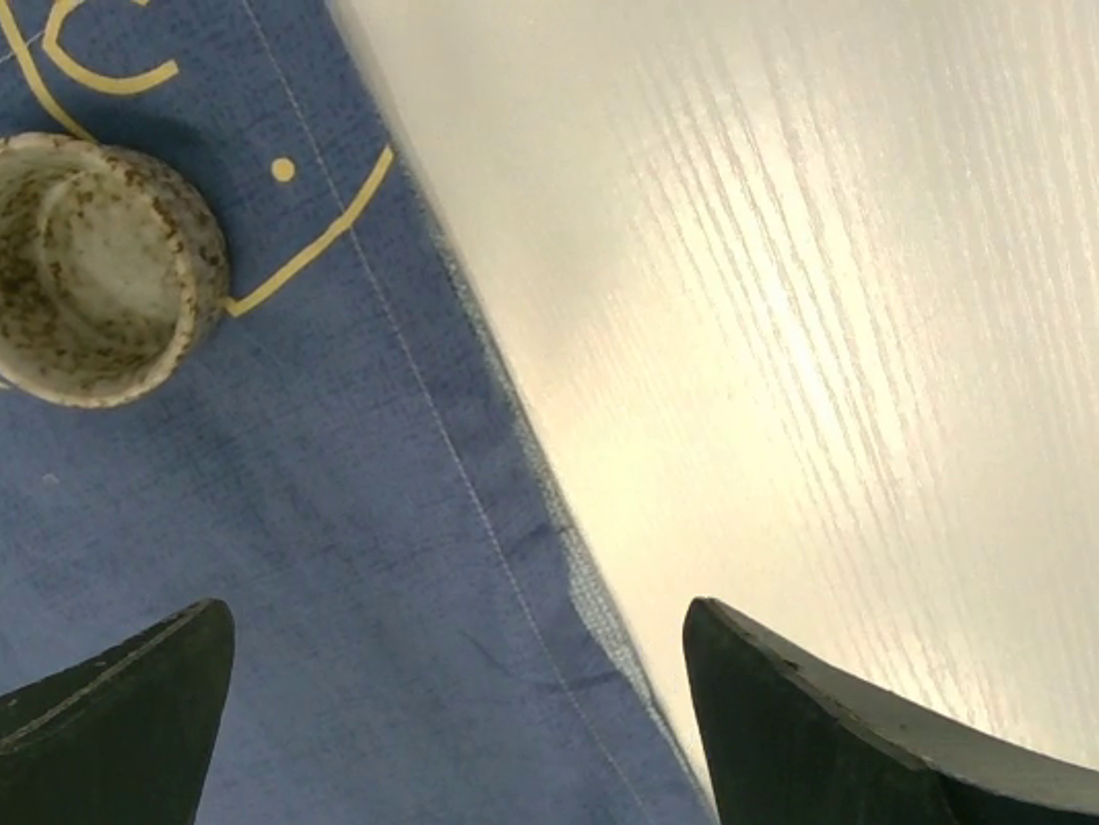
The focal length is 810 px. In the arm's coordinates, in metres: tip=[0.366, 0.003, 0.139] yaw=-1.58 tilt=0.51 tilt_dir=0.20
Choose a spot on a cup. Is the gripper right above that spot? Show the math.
Cup: pixel (79, 252)
Going straight down, the gripper lands at: (502, 430)
Error right in the image ≈ -0.126 m
Error up in the image ≈ 0.053 m
Image right, in the arm's axes = (cos(yaw), sin(yaw)) = (cos(-1.58), sin(-1.58)) = (-0.009, -1.000)
Image up, in the arm's axes = (-sin(yaw), cos(yaw)) = (1.000, -0.009)
Move = error right * image right + error up * image up = -0.126 * (-0.009, -1.000) + 0.053 * (1.000, -0.009) = (0.054, 0.126) m
Goal = tip + move = (0.366, 0.003) + (0.054, 0.126) = (0.420, 0.129) m
Distance to move = sqrt(0.054^2 + 0.126^2) = 0.137 m
Lined up (within 0.02 m)? 0.137 >= 0.02, so no
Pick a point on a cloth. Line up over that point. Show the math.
Cloth: pixel (446, 803)
Going straight down, the gripper lands at: (502, 430)
Error right in the image ≈ -0.019 m
Error up in the image ≈ -0.158 m
Image right, in the arm's axes = (cos(yaw), sin(yaw)) = (cos(-1.58), sin(-1.58)) = (-0.009, -1.000)
Image up, in the arm's axes = (-sin(yaw), cos(yaw)) = (1.000, -0.009)
Move = error right * image right + error up * image up = -0.019 * (-0.009, -1.000) + (-0.158) * (1.000, -0.009) = (-0.158, 0.020) m
Goal = tip + move = (0.366, 0.003) + (-0.158, 0.020) = (0.208, 0.023) m
Distance to move = sqrt((-0.158)^2 + 0.020^2) = 0.159 m
Lined up before the move (within 0.02 m)? 0.159 >= 0.02, so no
